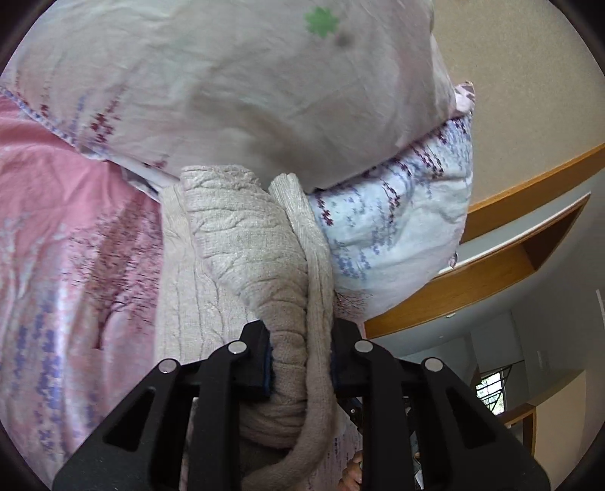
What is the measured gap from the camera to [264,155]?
17.1 cm

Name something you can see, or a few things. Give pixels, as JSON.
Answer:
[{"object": "bright window", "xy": [490, 393]}]

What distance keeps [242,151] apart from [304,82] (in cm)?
6.7

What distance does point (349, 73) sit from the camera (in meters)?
0.126

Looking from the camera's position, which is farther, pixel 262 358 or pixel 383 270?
pixel 383 270

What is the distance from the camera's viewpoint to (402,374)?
2.58 inches

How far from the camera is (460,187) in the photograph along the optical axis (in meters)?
0.311

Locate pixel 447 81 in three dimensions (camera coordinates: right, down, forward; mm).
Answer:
(162, -183, 170)

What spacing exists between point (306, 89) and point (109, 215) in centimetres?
17.7

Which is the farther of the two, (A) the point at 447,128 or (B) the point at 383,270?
(B) the point at 383,270

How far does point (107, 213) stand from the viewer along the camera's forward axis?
0.138 meters

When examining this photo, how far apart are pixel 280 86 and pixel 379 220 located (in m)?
0.211

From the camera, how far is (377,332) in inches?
67.08

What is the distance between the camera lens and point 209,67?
0.092 meters

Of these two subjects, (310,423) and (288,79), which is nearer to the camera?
(310,423)

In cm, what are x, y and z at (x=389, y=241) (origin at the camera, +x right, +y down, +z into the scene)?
(13.3, -0.8, 33.2)

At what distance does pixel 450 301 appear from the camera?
147.7 cm

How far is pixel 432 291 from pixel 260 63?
73.97 inches
